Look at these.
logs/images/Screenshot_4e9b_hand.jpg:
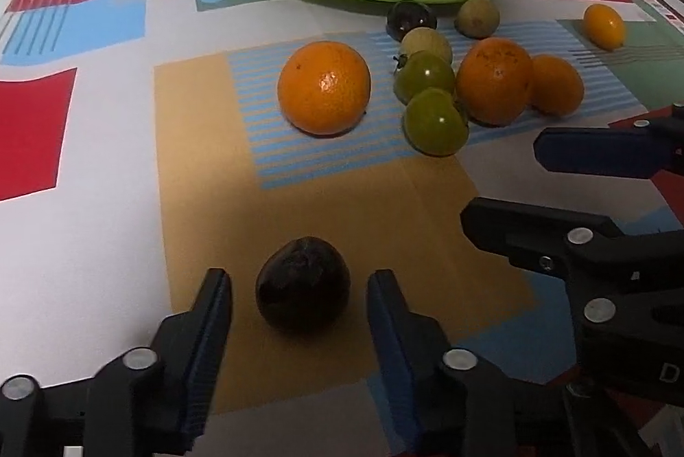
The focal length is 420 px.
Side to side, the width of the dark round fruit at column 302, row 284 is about 0.030 m.
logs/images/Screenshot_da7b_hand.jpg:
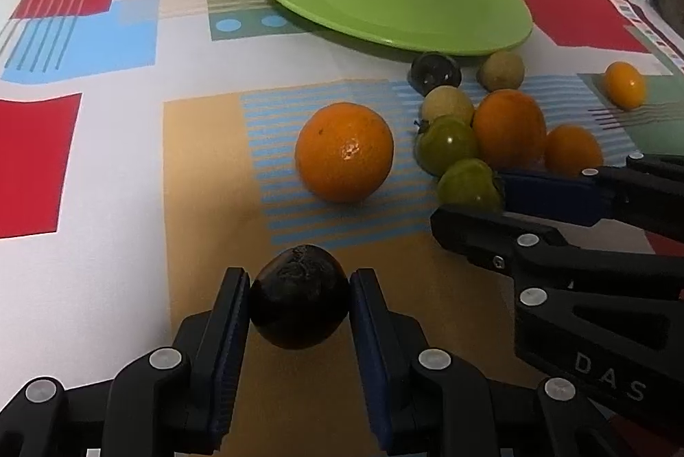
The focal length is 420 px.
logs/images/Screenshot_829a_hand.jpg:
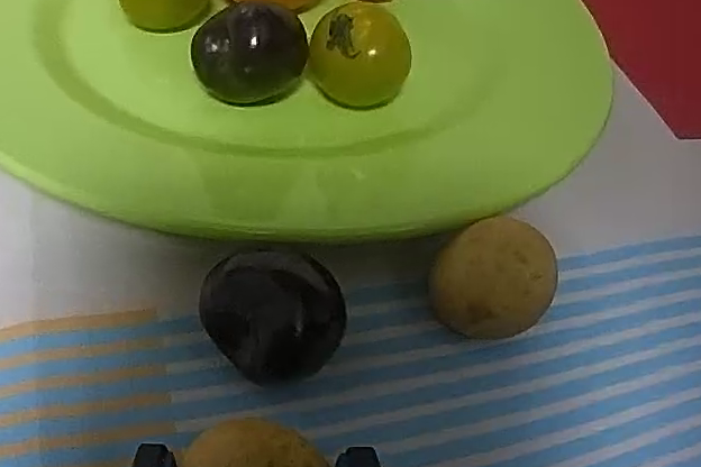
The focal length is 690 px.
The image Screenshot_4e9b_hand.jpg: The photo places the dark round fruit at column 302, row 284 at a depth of 0.117 m.
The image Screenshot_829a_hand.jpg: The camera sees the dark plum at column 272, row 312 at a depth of 0.128 m.
